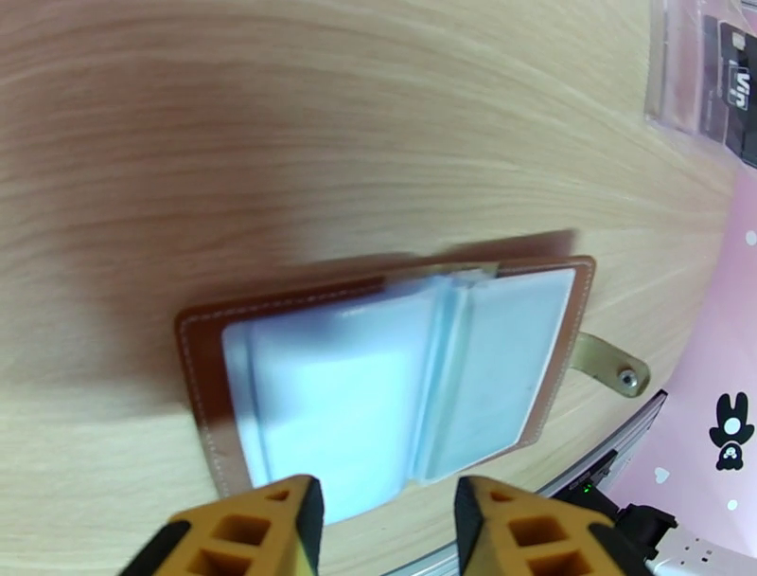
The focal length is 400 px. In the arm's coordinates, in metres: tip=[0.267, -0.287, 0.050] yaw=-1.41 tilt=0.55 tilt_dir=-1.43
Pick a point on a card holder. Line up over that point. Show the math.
Card holder: at (397, 376)
Where the gripper would land: (335, 419)
Gap right in the image ~ 0.022 m
Gap up in the image ~ 0.008 m
Image right, in the arm's axes = (cos(yaw), sin(yaw)) = (cos(-1.41), sin(-1.41)) = (0.160, -0.987)
Image up, in the arm's axes = (-sin(yaw), cos(yaw)) = (0.987, 0.160)
Move = gap right * image right + gap up * image up = 0.022 * (0.160, -0.987) + 0.008 * (0.987, 0.160) = (0.011, -0.020) m
Target = tip + move = (0.267, -0.287) + (0.011, -0.020) = (0.278, -0.307) m
Distance to move = sqrt(0.011**2 + (-0.020)**2) = 0.023 m
Lined up to begin with (within 0.02 m)? 0.023 >= 0.02, so no
